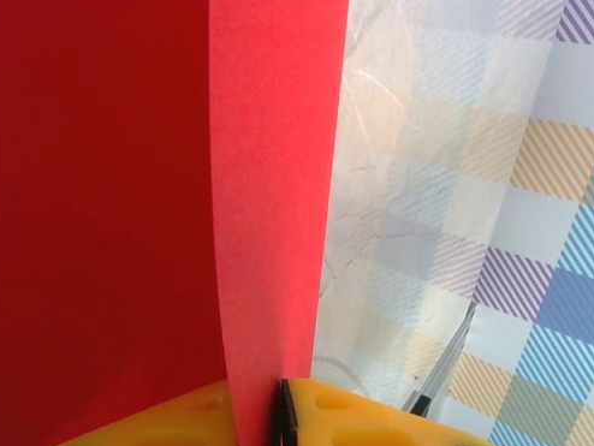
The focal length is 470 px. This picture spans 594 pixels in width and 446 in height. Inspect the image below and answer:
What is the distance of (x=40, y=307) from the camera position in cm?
7.2

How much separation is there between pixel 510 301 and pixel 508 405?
167 millimetres

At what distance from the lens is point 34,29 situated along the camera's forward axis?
0.06 meters

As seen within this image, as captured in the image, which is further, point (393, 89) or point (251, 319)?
point (393, 89)

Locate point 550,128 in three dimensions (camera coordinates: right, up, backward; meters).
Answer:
(0.298, 0.112, -0.576)

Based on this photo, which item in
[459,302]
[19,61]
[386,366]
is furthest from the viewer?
[459,302]

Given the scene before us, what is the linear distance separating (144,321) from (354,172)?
10.2cm

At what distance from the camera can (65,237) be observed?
0.234 ft

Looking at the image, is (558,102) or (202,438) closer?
(202,438)

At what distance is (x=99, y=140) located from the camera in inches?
2.74

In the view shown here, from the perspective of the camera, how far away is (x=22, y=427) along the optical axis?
0.08m

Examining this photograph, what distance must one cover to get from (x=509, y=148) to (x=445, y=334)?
0.667 feet

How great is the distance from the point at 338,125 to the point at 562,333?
2.029 ft

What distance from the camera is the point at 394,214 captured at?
22.7cm

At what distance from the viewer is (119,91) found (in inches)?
2.70

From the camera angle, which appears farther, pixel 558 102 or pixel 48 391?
pixel 558 102

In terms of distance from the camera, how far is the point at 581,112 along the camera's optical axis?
555 mm

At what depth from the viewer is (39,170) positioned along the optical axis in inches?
2.56

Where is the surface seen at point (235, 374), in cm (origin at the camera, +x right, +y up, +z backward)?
(-0.9, -2.3, -7.0)

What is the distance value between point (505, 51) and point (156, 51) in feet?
1.01

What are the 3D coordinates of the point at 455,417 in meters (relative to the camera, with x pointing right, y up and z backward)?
(0.246, -0.305, -0.752)

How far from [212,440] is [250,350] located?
0.050ft

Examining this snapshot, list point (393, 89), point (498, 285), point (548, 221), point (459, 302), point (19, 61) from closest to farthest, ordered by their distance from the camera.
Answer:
point (19, 61), point (393, 89), point (459, 302), point (548, 221), point (498, 285)
